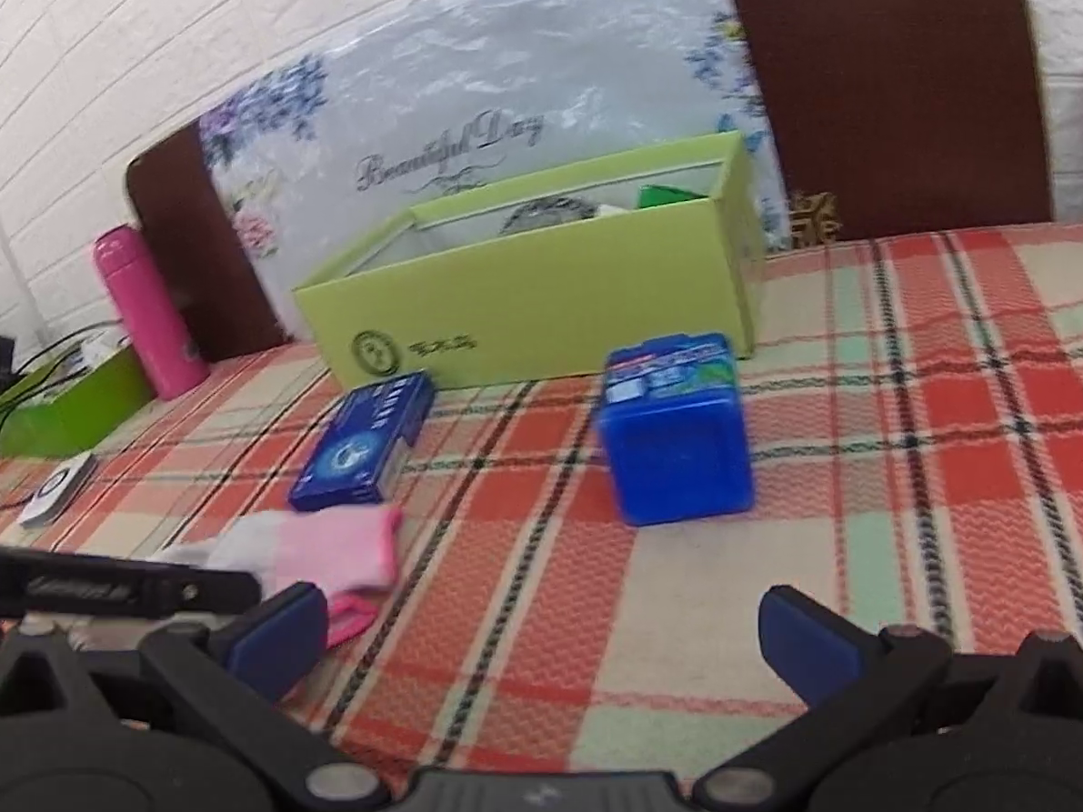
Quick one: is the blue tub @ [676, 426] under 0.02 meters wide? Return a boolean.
False

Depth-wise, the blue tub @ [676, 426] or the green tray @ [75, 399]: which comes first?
The blue tub.

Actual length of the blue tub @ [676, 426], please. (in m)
0.08 meters.

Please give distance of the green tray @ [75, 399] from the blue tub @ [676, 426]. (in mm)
644 millimeters.

